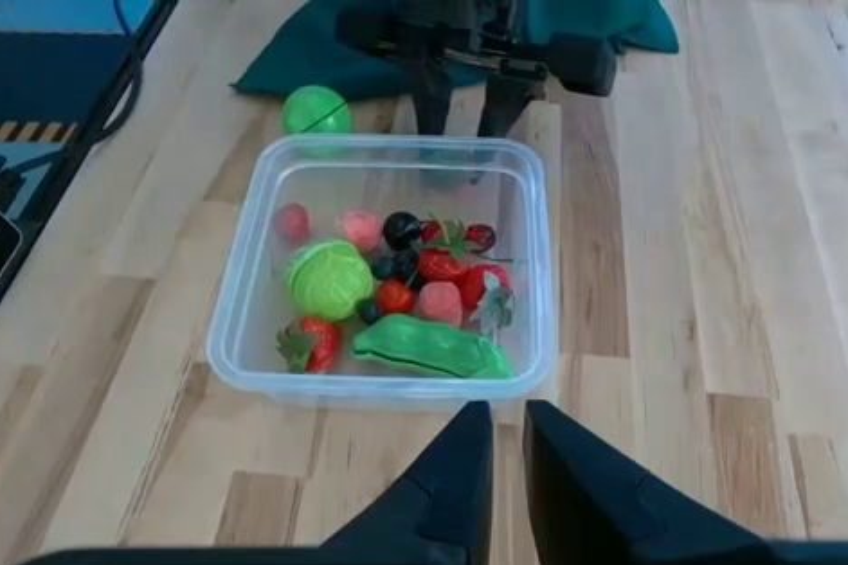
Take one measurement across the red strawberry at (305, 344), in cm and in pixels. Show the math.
Physical size ~ 3.7 cm
Edge pixels: (278, 344), (341, 344)
Apparent size = 341 - 278 = 63 px
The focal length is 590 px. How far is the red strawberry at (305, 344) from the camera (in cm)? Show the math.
Depth = focal length * physical size / apparent size = 590 * 3.7 / 63 = 34.7 cm
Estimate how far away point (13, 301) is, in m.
0.374
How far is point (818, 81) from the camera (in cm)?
49.1
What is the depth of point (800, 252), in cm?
39.7
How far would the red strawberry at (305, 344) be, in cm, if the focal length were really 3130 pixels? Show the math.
Depth = focal length * physical size / apparent size = 3130 * 3.7 / 63 = 183.8 cm
